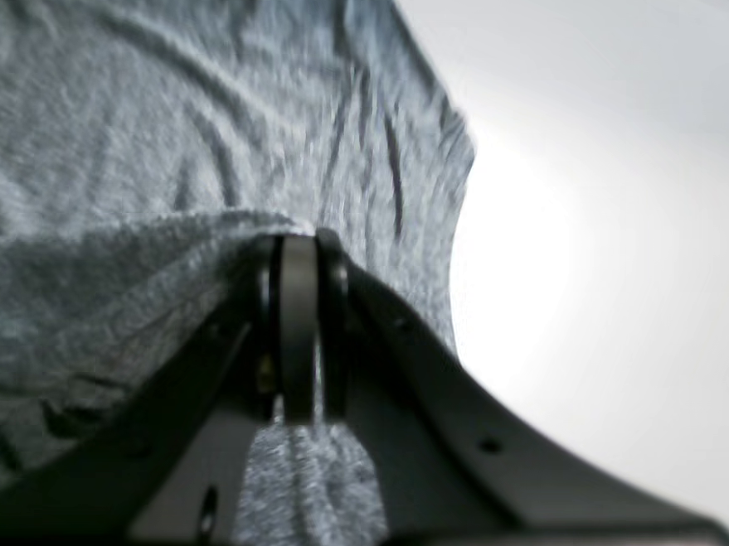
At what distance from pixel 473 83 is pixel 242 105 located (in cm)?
14.7

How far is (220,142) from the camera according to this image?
22.6 cm

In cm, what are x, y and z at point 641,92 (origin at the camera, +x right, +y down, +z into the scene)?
(19.0, -12.6, 33.9)

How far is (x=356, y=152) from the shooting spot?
0.821ft

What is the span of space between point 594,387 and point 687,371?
0.06 m

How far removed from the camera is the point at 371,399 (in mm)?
84

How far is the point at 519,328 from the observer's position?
0.834ft

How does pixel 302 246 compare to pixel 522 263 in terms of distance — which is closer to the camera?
pixel 302 246

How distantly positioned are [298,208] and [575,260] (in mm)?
163

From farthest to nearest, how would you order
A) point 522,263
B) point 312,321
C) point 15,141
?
1. point 522,263
2. point 15,141
3. point 312,321

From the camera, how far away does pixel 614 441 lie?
253mm

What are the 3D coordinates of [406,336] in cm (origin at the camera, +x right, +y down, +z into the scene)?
(0.7, 1.1, 7.9)

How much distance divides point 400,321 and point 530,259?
0.21 metres

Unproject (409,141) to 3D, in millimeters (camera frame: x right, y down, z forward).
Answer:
(24, -75, 262)

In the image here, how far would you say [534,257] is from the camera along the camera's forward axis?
271 millimetres

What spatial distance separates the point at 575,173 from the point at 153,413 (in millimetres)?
297

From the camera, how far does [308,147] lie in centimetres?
24.2

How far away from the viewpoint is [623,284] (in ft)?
0.93

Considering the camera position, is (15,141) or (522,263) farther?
(522,263)

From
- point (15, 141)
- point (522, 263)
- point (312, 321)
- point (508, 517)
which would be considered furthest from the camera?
point (522, 263)

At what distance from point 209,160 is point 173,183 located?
0.02 m

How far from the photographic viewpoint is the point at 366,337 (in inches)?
3.28

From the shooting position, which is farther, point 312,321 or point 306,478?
point 306,478
